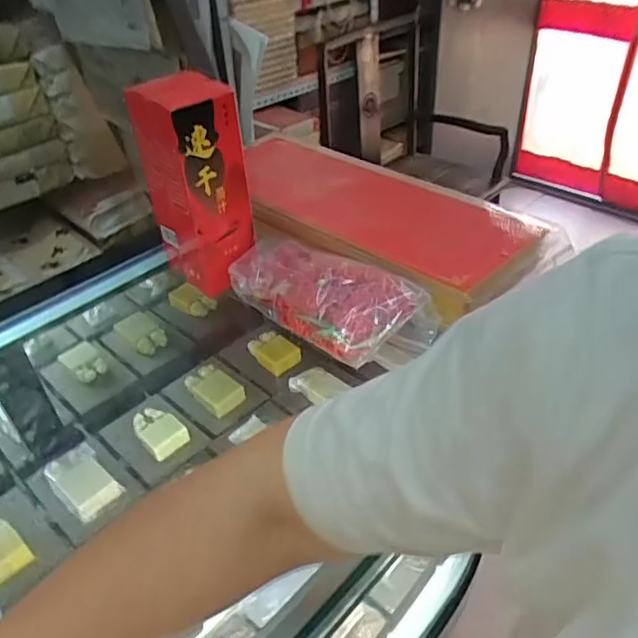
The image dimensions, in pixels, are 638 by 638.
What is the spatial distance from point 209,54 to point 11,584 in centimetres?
69.0

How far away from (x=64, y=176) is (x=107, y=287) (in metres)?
0.62

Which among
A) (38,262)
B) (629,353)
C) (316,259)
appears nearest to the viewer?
(629,353)

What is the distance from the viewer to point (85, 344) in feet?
2.96

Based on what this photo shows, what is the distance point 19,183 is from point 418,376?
114.6 cm

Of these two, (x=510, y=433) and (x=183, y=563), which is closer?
(x=510, y=433)

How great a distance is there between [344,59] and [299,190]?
46.44 inches

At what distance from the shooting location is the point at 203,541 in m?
0.28

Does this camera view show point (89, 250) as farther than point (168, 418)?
Yes

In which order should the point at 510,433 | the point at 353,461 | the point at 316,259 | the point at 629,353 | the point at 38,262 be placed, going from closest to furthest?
1. the point at 629,353
2. the point at 510,433
3. the point at 353,461
4. the point at 316,259
5. the point at 38,262

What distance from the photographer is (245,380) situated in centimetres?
85.6

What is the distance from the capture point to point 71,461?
2.432 ft

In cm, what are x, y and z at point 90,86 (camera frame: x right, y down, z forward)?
(-44.3, -45.1, 108.3)

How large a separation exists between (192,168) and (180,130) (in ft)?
0.14

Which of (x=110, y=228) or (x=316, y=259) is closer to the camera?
(x=316, y=259)

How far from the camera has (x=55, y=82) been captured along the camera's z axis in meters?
1.10

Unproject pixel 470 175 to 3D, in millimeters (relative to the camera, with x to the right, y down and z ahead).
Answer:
(547, -516, 2013)

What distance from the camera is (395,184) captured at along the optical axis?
2.322 feet

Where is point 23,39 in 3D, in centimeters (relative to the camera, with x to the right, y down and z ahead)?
(-54.1, -51.1, 102.2)

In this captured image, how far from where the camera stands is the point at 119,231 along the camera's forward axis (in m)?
1.31

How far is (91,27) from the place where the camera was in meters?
0.78

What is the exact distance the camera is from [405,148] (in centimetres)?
229.7

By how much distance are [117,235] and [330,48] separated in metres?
0.98
